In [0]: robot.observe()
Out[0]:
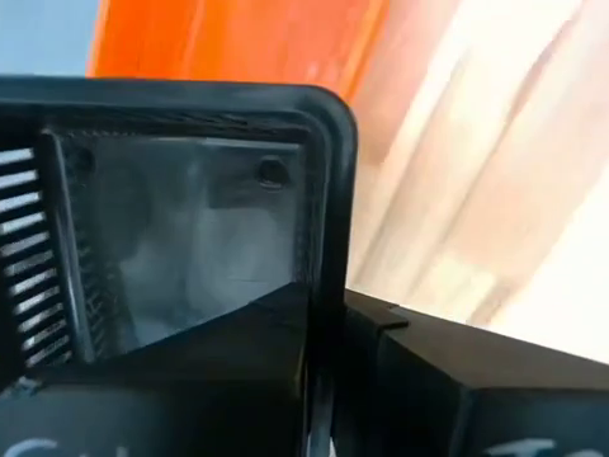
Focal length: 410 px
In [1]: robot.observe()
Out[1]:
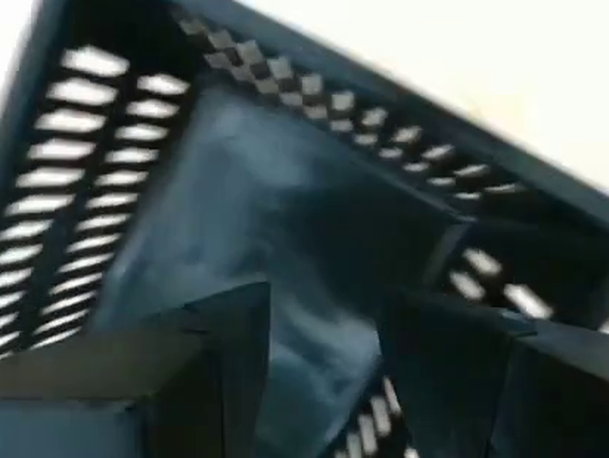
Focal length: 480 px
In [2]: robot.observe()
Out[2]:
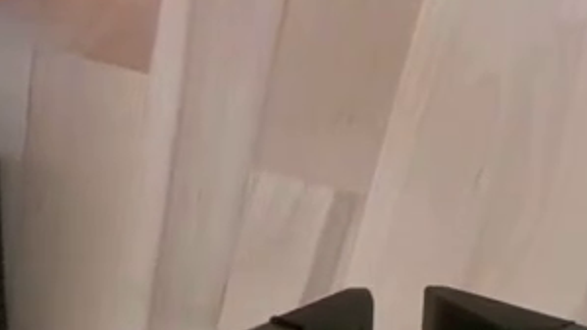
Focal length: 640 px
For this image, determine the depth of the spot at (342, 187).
24.4 cm
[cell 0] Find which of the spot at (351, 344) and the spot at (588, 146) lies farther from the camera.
the spot at (588, 146)
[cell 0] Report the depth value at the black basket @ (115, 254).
20.4 cm
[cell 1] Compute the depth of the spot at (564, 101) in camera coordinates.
11.9 cm
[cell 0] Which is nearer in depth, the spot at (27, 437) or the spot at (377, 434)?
the spot at (27, 437)
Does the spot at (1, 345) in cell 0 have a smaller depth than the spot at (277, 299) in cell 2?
yes
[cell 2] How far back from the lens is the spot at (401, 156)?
23.8 cm
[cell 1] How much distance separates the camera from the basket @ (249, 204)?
14.2 cm
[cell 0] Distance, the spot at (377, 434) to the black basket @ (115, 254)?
17.7 cm
